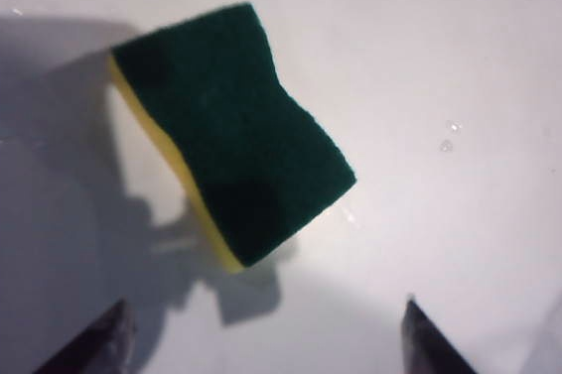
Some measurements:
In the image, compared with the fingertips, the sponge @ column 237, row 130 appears higher.
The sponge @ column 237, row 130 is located 0.11 meters from the end effector's fingertips.
